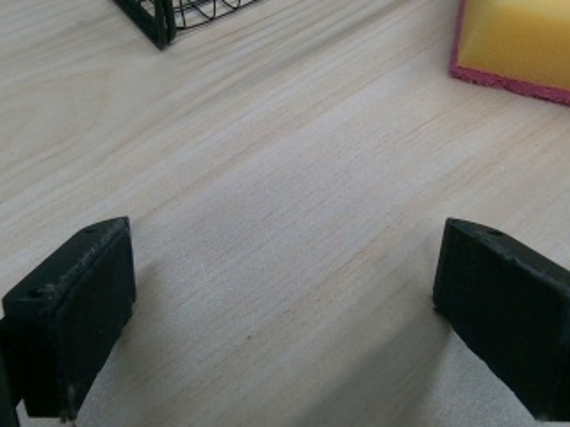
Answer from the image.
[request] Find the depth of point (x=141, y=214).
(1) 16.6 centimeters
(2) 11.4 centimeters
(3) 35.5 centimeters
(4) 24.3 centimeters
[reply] 2
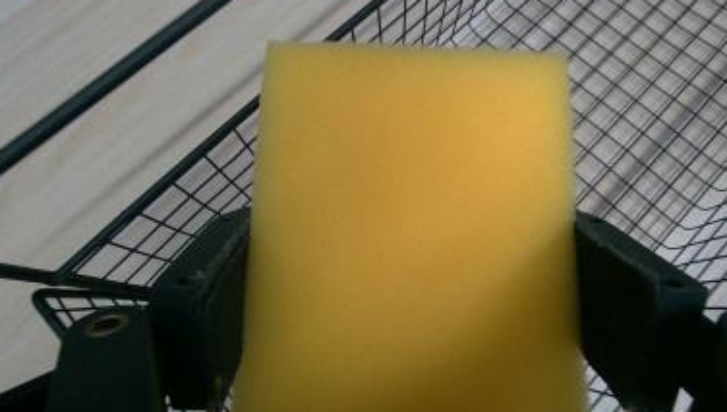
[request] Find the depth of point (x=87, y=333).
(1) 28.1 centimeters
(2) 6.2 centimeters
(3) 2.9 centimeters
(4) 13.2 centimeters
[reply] 2
